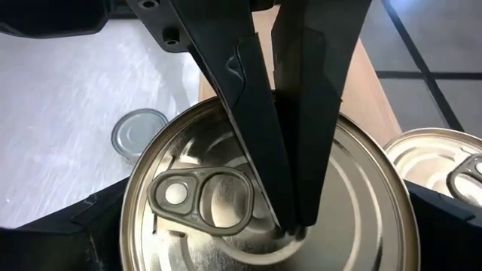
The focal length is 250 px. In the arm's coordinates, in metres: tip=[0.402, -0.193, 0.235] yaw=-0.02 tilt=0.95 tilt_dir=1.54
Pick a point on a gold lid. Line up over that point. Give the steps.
Gold lid: at (196, 151)
Where the gripper would land: (263, 176)
Error right in the picture ≈ -0.028 m
Error up in the picture ≈ 0.005 m
Picture right, in the arm's axes = (cos(yaw), sin(yaw)) = (cos(-0.02), sin(-0.02)) = (1.000, -0.020)
Picture up, in the arm's axes = (-sin(yaw), cos(yaw)) = (0.020, 1.000)
Move = error right · picture right + error up · picture up = -0.028 · (1.000, -0.020) + 0.005 · (0.020, 1.000) = (-0.028, 0.006) m
Goal = tip + move = (0.402, -0.193) + (-0.028, 0.006) = (0.374, -0.187) m
Distance to move = √((-0.028)² + 0.006²) = 0.029 m
Lined up to begin with (within 0.02 m)? 0.029 ≥ 0.02, so no
